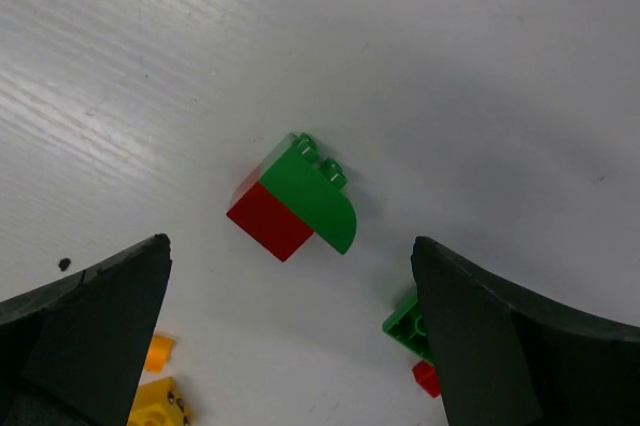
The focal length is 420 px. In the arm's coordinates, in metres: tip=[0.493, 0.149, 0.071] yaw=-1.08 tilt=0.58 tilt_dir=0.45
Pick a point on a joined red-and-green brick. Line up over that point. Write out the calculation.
Joined red-and-green brick: at (296, 206)
Where the gripper would land: (290, 222)
Error right in the image ≈ 0.003 m
Error up in the image ≈ 0.008 m
Image right, in the arm's axes = (cos(yaw), sin(yaw)) = (cos(-1.08), sin(-1.08)) = (0.471, -0.882)
Image up, in the arm's axes = (-sin(yaw), cos(yaw)) = (0.882, 0.471)
Move = error right · image right + error up · image up = 0.003 · (0.471, -0.882) + 0.008 · (0.882, 0.471) = (0.008, 0.001) m
Goal = tip + move = (0.493, 0.149) + (0.008, 0.001) = (0.501, 0.150) m
Length of the move = √(0.008² + 0.001²) = 0.008 m
Lined up before the move (within 0.02 m)? 0.008 < 0.02, so yes
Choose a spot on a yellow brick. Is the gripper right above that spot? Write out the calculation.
Yellow brick: at (156, 421)
Where the gripper would land: (290, 222)
Error right in the image ≈ -0.071 m
Error up in the image ≈ -0.115 m
Image right, in the arm's axes = (cos(yaw), sin(yaw)) = (cos(-1.08), sin(-1.08)) = (0.471, -0.882)
Image up, in the arm's axes = (-sin(yaw), cos(yaw)) = (0.882, 0.471)
Move = error right · image right + error up · image up = -0.071 · (0.471, -0.882) + (-0.115) · (0.882, 0.471) = (-0.135, 0.008) m
Goal = tip + move = (0.493, 0.149) + (-0.135, 0.008) = (0.358, 0.157) m
Length of the move = √((-0.135)² + 0.008²) = 0.135 m
Lined up (within 0.02 m)? 0.135 ≥ 0.02, so no
